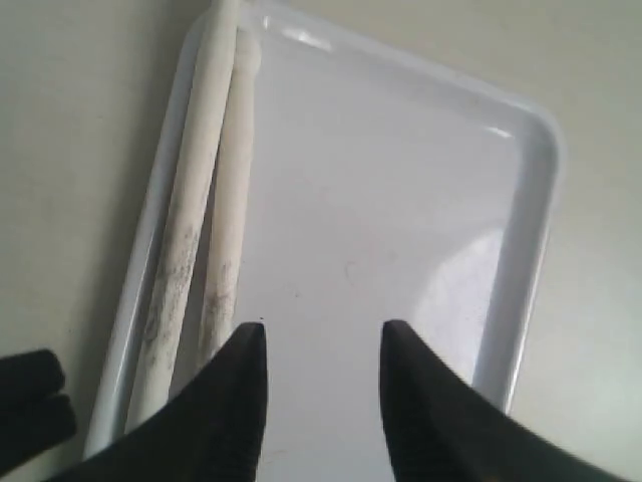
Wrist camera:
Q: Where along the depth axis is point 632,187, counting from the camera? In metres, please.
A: 0.272 metres
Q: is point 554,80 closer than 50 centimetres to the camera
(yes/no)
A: yes
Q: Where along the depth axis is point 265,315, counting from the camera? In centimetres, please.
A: 21.3 centimetres
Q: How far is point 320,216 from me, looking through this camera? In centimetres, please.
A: 21.8 centimetres
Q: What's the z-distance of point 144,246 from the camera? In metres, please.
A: 0.197 metres
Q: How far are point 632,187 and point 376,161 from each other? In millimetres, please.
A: 152 millimetres
